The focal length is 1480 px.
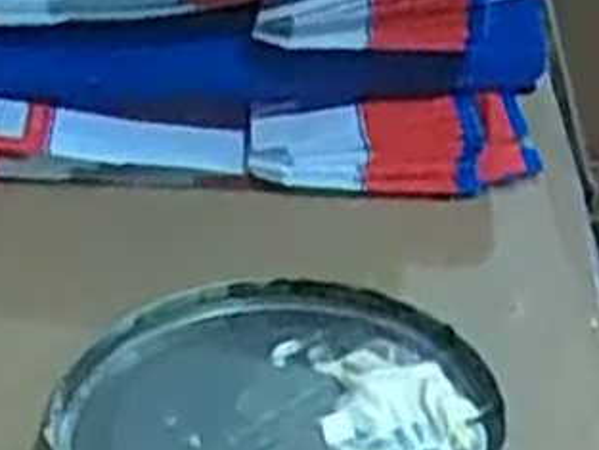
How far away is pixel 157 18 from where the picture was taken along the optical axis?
0.691 m

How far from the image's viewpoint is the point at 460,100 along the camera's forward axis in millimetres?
702

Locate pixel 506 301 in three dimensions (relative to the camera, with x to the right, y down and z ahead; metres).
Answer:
(0.091, 0.034, 0.652)

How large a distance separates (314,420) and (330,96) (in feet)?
0.648

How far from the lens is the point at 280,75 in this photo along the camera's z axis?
70.1 centimetres

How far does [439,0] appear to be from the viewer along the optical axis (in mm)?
676

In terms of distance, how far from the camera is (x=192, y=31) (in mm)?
689

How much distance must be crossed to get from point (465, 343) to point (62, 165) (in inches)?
8.66

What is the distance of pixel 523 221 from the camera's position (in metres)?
0.691

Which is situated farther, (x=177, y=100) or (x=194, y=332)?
(x=177, y=100)

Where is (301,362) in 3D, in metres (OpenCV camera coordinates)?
(0.001, 0.056, 0.597)

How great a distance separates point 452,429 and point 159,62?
241 millimetres

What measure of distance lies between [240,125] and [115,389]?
18.0 centimetres

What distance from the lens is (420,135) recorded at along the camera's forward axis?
2.314ft

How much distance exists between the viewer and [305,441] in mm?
559

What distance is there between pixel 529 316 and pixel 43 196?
23.7 cm

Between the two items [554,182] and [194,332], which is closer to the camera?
[194,332]

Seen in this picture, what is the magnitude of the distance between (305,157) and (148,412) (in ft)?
0.577

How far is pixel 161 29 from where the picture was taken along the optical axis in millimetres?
693

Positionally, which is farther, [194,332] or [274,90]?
[274,90]

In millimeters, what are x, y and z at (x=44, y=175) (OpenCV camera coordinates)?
(-123, -24, 707)
